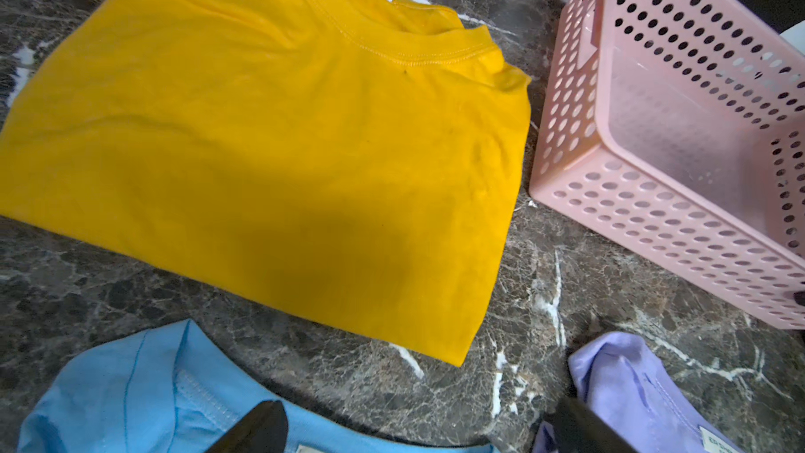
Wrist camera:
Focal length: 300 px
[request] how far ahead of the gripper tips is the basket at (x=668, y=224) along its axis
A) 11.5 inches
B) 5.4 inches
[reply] B
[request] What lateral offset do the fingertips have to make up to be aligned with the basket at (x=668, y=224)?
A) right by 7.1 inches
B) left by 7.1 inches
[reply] A
